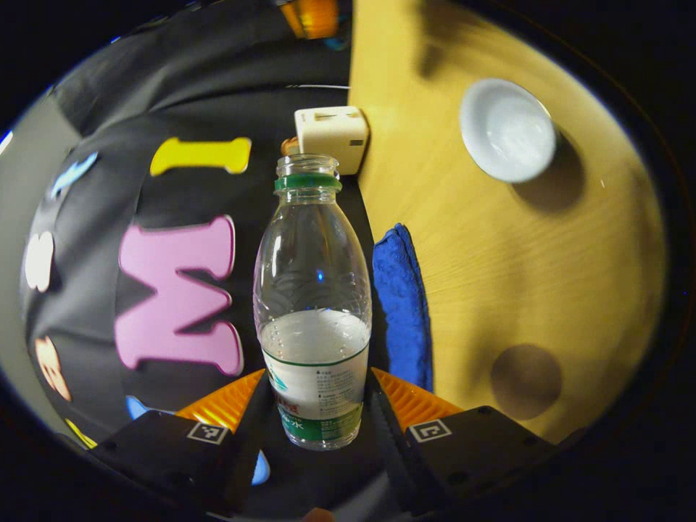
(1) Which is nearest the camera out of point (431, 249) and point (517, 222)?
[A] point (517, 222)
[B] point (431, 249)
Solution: [A] point (517, 222)
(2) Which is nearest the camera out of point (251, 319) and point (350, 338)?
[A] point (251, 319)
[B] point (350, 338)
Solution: [B] point (350, 338)
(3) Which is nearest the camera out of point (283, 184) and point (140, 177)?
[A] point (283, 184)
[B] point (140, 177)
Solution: [A] point (283, 184)
